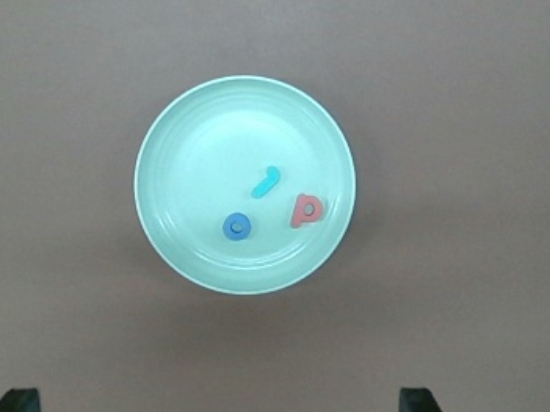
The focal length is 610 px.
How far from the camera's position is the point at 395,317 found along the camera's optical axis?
0.592 m

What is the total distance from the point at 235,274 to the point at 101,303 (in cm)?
13.4

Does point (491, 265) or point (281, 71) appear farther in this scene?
point (491, 265)

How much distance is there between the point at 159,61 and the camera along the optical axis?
54.5 cm

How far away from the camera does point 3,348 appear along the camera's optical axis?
586 millimetres

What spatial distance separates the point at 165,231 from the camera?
55.3 cm

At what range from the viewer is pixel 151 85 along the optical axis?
0.548 meters

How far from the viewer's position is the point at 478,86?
55.8 centimetres

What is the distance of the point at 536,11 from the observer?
548 mm

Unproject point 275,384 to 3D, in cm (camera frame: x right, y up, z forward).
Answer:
(0.0, -17.3, 60.0)

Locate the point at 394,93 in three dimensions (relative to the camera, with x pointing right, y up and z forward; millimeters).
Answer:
(109, 104, 557)

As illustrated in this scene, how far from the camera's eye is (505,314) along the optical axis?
59.5 cm

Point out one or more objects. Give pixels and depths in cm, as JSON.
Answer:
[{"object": "pale green plate", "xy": [185, 254], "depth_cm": 56.0}]

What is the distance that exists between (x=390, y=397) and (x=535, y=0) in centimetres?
39.7

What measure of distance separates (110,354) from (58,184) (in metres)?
0.172

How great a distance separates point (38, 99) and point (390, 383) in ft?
1.411

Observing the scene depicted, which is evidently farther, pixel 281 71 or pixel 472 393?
pixel 472 393
